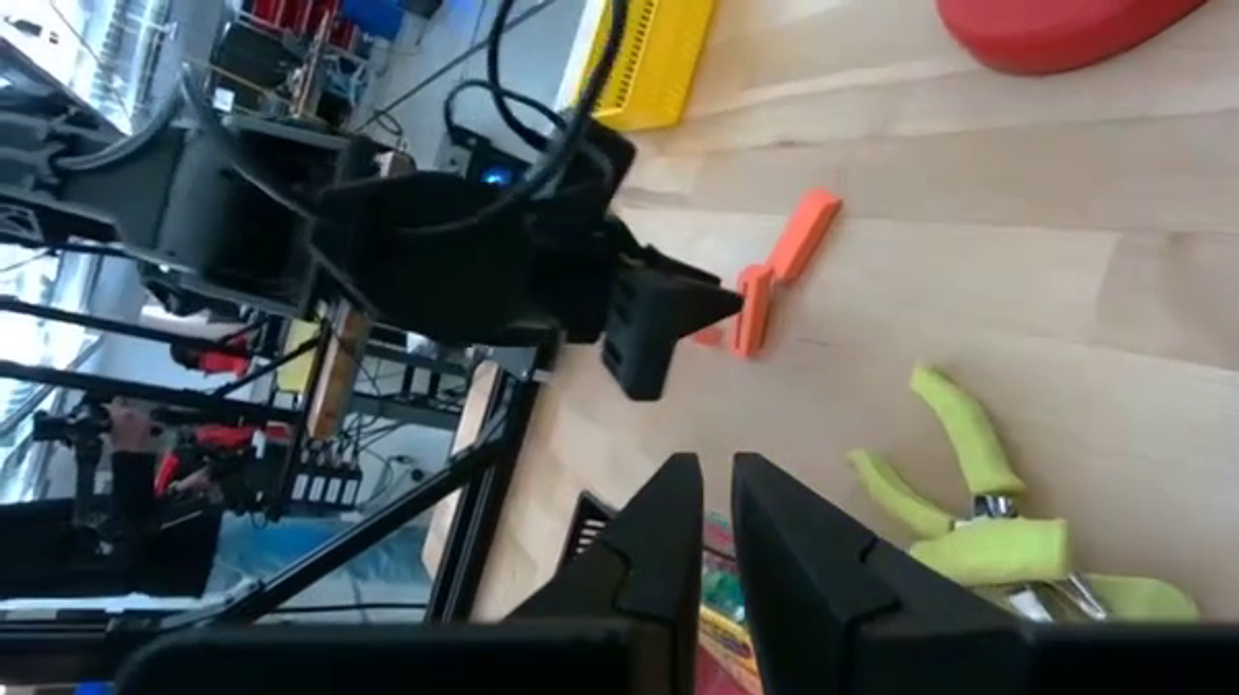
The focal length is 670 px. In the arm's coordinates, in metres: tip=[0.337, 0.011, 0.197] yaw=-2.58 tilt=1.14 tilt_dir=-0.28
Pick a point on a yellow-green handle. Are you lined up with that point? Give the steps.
Yellow-green handle: pixel (989, 476)
Where the gripper would land if lowered vertically: (1216, 563)
Gap right in the image ≈ -0.058 m
Gap up in the image ≈ 0.037 m
Image right, in the arm's axes = (cos(yaw), sin(yaw)) = (cos(-2.58), sin(-2.58)) = (-0.846, -0.533)
Image up, in the arm's axes = (-sin(yaw), cos(yaw)) = (0.533, -0.846)
Move = gap right × image right + gap up × image up = -0.058 × (-0.846, -0.533) + 0.037 × (0.533, -0.846) = (0.069, 0.000) m
Target = tip + move = (0.337, 0.011) + (0.069, 0.000) = (0.406, 0.011) m
Length of the move = √(0.069² + 0.000²) = 0.069 m
Lined up (within 0.02 m)? 0.069 ≥ 0.02, so no
